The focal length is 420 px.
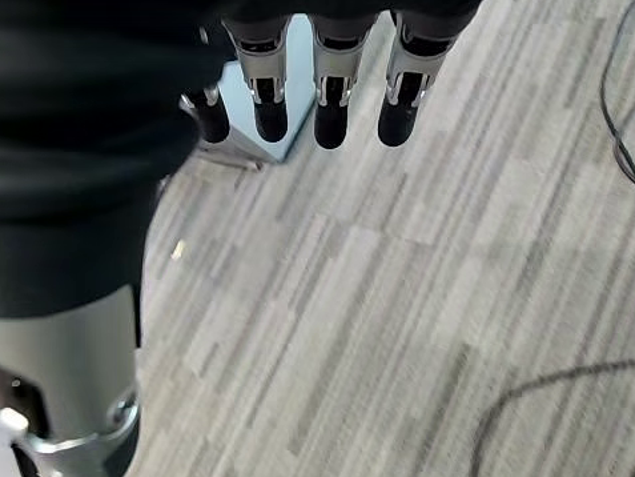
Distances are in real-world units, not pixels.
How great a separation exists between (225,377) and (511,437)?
54.6 centimetres

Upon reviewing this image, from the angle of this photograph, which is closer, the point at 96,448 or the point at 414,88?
the point at 96,448

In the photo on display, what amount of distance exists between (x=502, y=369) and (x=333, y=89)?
555mm

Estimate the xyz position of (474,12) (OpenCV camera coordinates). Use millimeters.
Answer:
(39, -56, 105)

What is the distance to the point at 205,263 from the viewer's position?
1043 millimetres

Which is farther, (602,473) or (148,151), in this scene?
(602,473)

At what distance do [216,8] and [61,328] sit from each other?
56 millimetres

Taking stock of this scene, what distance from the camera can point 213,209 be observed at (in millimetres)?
1101

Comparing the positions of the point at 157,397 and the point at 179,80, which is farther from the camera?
the point at 157,397

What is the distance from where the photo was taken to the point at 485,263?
0.662 metres

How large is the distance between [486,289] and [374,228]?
232 millimetres

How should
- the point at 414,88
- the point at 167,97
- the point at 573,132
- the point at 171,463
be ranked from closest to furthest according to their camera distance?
the point at 167,97 → the point at 414,88 → the point at 573,132 → the point at 171,463

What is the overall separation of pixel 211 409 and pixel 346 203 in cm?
51.3

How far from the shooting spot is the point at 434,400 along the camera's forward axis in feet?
2.070

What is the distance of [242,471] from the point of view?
30.38 inches

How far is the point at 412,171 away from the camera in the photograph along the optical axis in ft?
2.618

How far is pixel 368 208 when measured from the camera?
2.706 feet

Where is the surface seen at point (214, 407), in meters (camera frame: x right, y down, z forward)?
(-0.212, 0.348, 0.863)

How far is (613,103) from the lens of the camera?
0.640 meters

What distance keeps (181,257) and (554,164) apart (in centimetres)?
86.6

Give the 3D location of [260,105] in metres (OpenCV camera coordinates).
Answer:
(-0.024, -0.056, 0.175)

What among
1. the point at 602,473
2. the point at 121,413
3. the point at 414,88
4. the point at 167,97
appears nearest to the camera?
the point at 167,97

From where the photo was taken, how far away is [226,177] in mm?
1120
